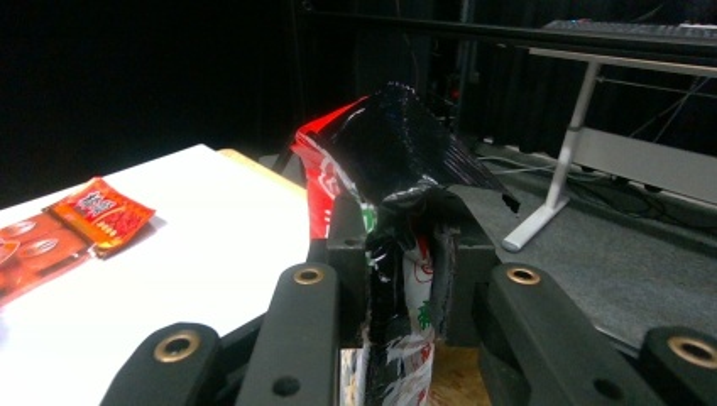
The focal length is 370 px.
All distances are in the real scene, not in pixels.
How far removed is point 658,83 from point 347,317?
1815 millimetres

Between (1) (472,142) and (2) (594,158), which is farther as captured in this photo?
(1) (472,142)

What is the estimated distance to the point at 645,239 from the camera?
1.460 meters

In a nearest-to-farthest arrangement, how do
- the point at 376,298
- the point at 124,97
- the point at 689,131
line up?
the point at 376,298 → the point at 124,97 → the point at 689,131

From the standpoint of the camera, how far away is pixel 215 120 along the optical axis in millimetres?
1464

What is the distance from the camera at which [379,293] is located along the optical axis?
0.089m

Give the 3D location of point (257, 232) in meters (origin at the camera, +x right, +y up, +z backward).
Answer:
(-0.134, -0.041, -0.494)

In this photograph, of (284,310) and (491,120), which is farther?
(491,120)

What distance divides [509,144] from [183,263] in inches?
81.12

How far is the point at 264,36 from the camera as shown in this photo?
4.922ft

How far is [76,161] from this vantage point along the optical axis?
1121 mm

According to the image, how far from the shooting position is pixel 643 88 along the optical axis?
1.438 metres

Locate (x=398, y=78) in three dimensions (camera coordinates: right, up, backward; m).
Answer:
(0.163, 0.500, -1.483)

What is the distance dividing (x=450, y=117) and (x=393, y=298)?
183.3 cm

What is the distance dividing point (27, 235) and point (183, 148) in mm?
996

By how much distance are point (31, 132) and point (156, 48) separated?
0.440 m

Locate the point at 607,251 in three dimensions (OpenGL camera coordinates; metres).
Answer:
(0.961, -0.187, -1.402)

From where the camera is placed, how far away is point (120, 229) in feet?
1.592

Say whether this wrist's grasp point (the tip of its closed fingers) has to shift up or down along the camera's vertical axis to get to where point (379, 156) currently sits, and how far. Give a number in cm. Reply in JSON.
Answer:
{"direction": "up", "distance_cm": 1.9}

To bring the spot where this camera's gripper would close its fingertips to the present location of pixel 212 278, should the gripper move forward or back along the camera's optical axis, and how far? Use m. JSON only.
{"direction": "forward", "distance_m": 0.309}

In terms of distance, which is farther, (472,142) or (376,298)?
(472,142)

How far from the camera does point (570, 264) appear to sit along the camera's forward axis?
1.348 meters

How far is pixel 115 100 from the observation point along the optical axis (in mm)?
1157

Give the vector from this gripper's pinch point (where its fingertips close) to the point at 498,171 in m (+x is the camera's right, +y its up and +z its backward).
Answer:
(0.725, 0.168, -1.810)

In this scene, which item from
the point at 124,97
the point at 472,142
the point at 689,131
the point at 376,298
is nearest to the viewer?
the point at 376,298

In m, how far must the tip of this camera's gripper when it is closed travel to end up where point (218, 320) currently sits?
0.319

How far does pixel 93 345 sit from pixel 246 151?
1.362 metres
